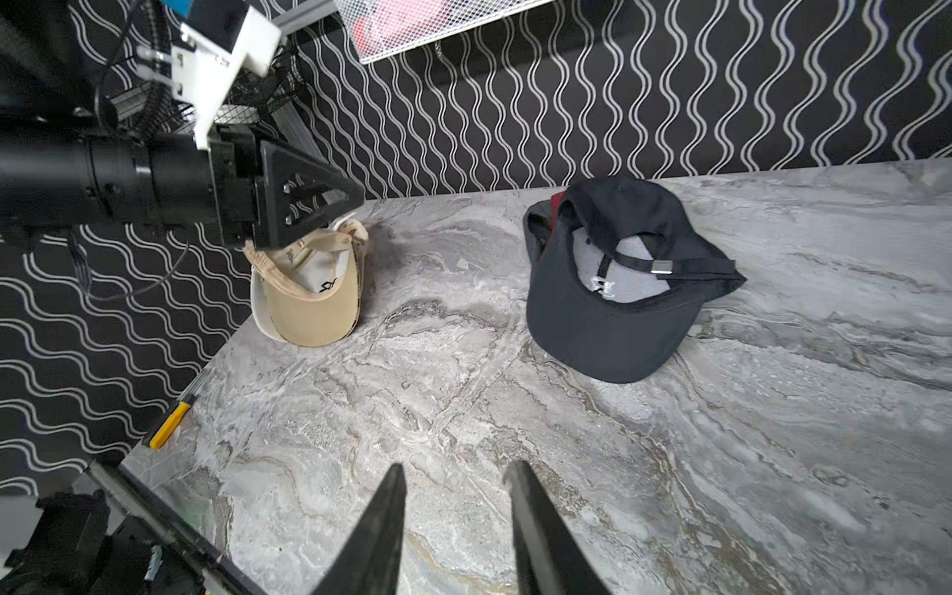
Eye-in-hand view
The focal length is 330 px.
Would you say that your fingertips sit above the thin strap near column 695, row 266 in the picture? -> no
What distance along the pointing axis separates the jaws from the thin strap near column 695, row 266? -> approx. 28.4cm
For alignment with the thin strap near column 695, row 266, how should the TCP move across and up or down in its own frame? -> right by 25.9cm and down by 5.4cm
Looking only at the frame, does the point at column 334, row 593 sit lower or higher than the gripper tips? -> lower
